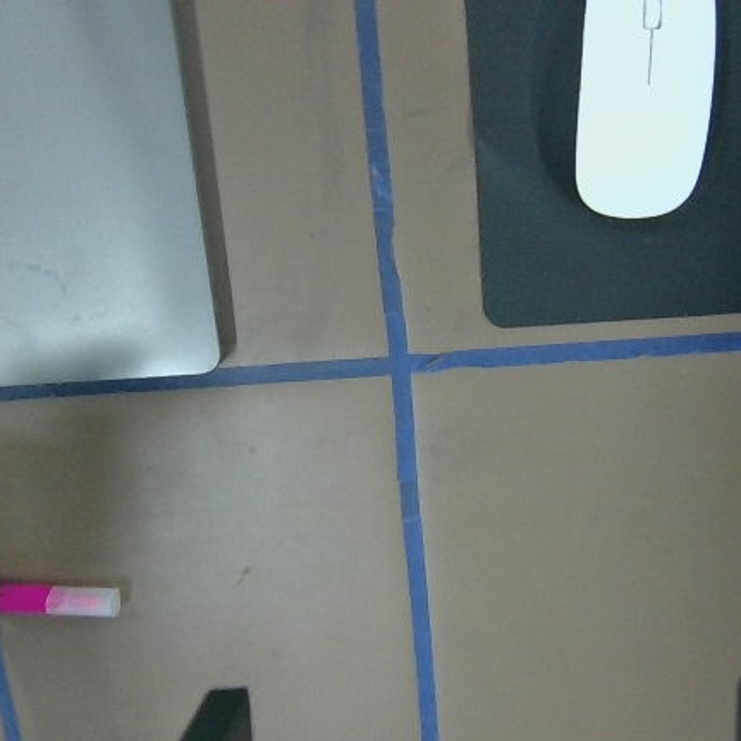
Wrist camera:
(1) Does the mouse lie closer than 40 centimeters to the tips of the claw? Answer yes or no.
Solution: Yes
